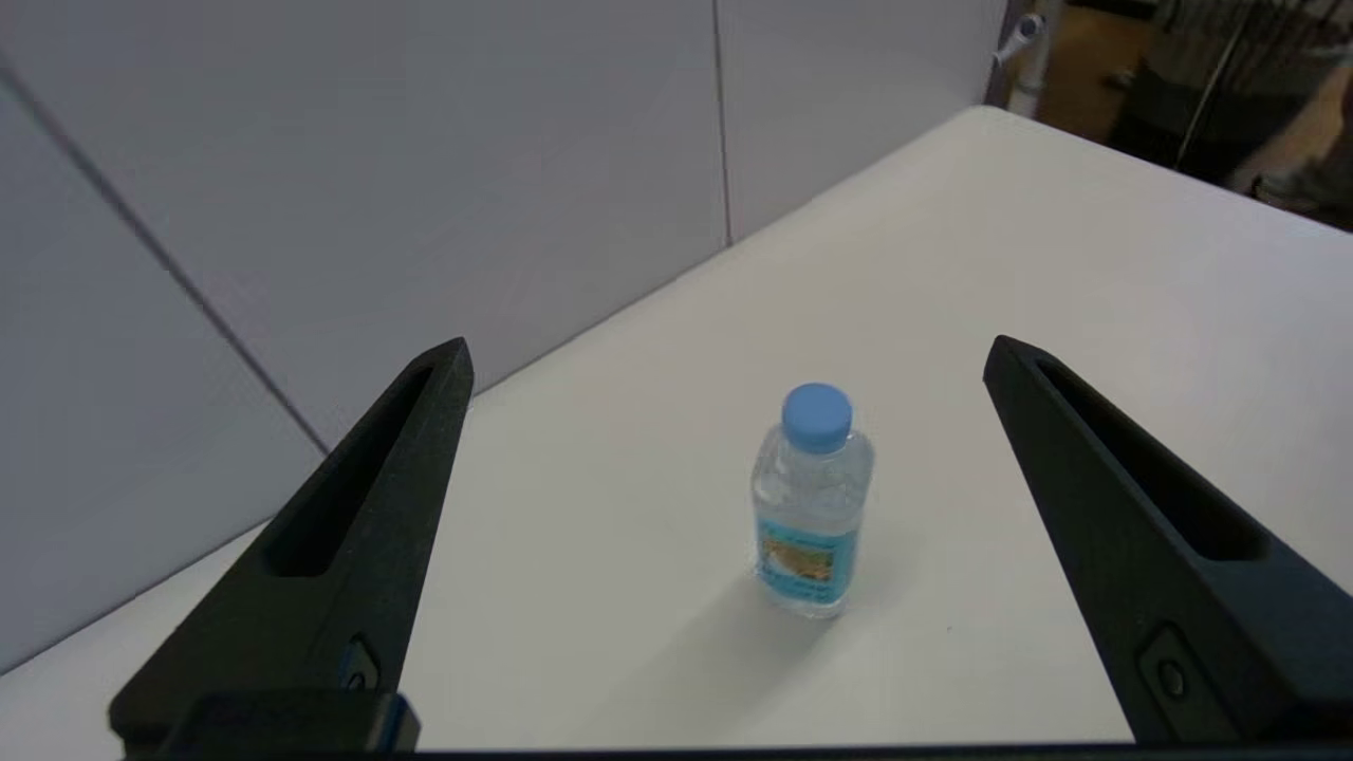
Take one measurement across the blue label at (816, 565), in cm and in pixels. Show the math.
Actual span ≈ 5.5 cm
Endpoints: (758, 557), (852, 570)
Span in the image = √((852 - 758)² + (570 - 557)²) = 95 px
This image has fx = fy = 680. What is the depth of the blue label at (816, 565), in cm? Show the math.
Distance = focal length × actual span / span in the image = 680 × 5.5 / 95 = 39.4 cm
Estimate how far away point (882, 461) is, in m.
0.50
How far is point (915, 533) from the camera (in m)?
0.46
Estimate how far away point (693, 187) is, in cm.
61.1
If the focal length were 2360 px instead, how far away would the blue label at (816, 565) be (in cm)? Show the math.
Distance = focal length × actual span / span in the image = 2360 × 5.5 / 95 = 136.6 cm
